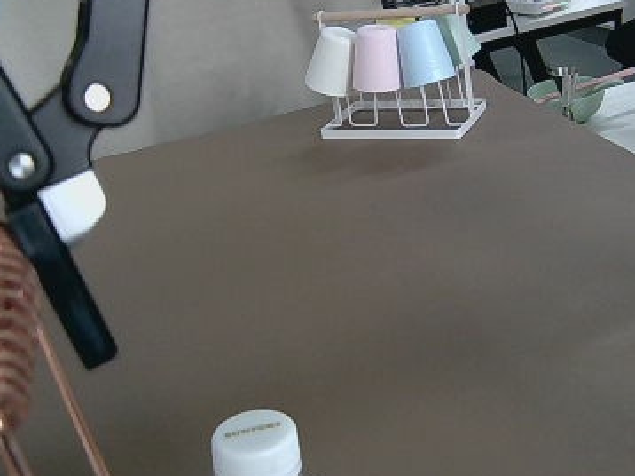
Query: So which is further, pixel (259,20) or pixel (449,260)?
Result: pixel (259,20)
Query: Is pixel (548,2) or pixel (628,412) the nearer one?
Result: pixel (628,412)
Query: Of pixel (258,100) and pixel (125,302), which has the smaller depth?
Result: pixel (125,302)
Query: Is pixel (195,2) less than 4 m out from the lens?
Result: yes
